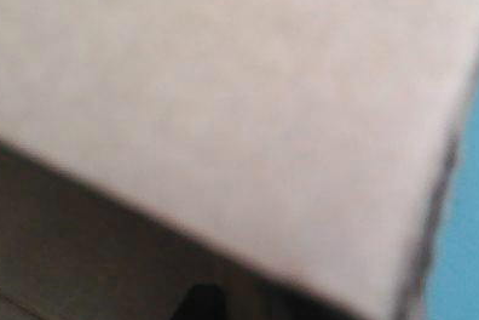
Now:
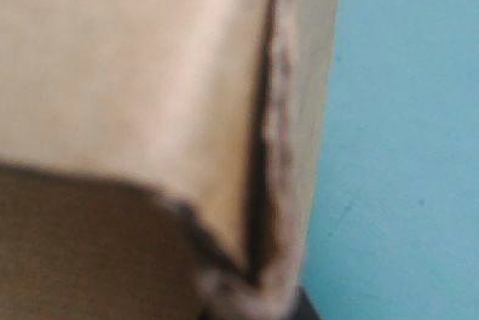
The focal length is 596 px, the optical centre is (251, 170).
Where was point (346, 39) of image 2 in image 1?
[475, 179]
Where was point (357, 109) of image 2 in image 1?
[473, 275]
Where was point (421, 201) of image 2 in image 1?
out of view
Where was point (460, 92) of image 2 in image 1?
out of view
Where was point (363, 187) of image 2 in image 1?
out of view
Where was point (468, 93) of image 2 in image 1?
out of view
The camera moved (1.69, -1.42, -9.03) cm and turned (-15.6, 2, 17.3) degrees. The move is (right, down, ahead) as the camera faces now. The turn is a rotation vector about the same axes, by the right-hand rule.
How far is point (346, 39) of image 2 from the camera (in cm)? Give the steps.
Same point in image 1: (475, 179)
Lens distortion: small
Without the rotation = (475, 179) rotated by (15.6, -2, -17.3) degrees = (429, -51)
Disparity in y = -51 - 39 = -90 px
Pixels from centre = -51 - 170 = -221 px
Depth = (focal length * move down - pixels from centre * move ahead) / disparity = (596 * (-1.42) - (-221) * (-9.03)) / (-90) = (-846.32 - 1995.63) / (-90) = -2841.95 / (-90) = 31.6 cm
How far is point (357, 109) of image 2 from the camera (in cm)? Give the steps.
Same point in image 1: (473, 275)
Lens distortion: small
Without the rotation = (473, 275) rotated by (15.6, -2, -17.3) degrees = (447, 46)
Disparity in x = 447 - 357 = 90 px
Pixels from centre = 447 - 251 = 196 px
Depth = (focal length * move right - pixels from centre * move ahead) / disparity = (596 * 1.69 - 196 * (-9.03)) / 90 = (1007.24 - (-1769.88)) / 90 = 2777.12 / 90 = 30.9 cm
